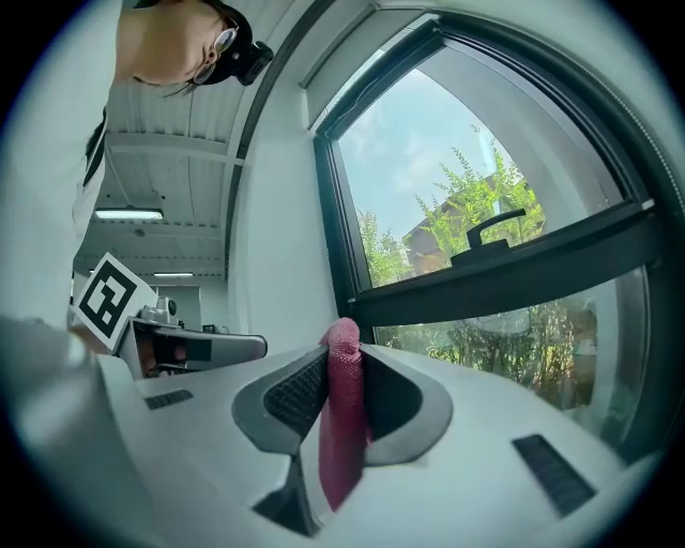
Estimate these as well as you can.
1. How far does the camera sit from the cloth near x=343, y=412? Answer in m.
0.08
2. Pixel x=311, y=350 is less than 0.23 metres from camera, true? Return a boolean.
true
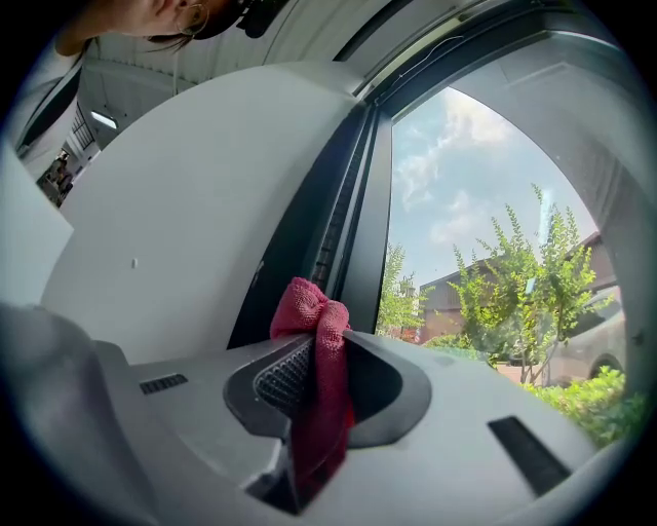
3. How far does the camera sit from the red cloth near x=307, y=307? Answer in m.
0.10
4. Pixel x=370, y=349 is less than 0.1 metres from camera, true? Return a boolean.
true
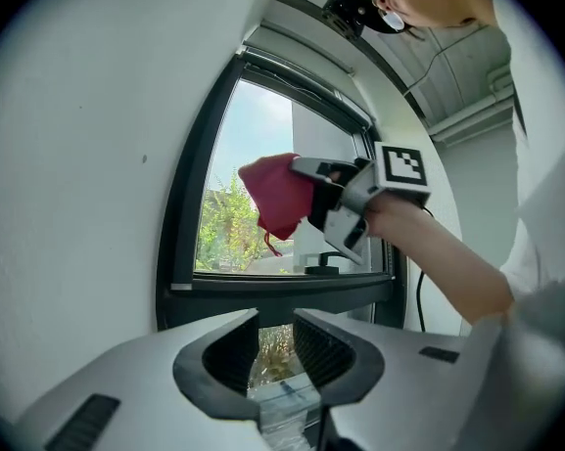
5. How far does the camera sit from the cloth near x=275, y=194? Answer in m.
0.22
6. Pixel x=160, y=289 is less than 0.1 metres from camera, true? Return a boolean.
false
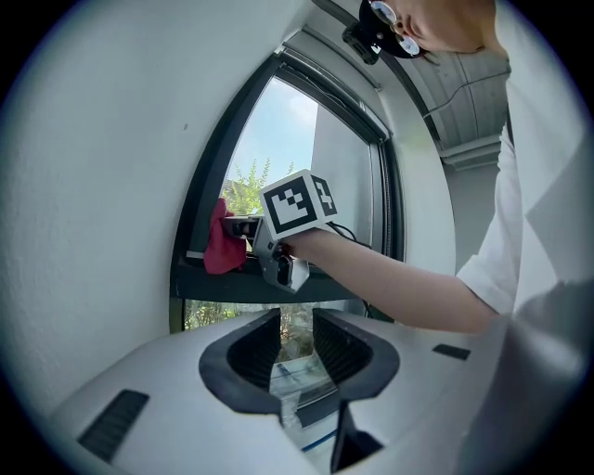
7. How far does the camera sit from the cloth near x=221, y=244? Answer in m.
0.21
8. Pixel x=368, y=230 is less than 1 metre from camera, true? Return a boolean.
true
